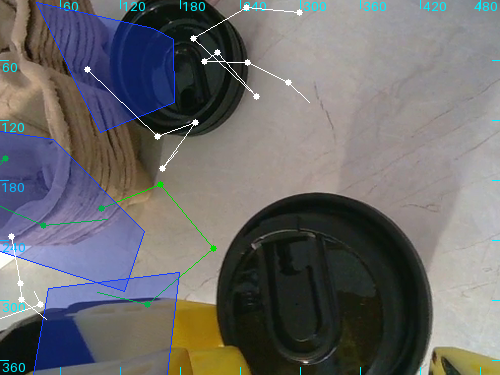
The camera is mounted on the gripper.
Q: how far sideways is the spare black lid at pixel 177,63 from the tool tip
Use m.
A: Close to 0.090 m to the left.
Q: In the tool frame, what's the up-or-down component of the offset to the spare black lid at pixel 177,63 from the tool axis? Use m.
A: Estimate: 0.047 m up.
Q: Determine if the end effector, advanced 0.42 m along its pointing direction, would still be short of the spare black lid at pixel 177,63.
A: No.
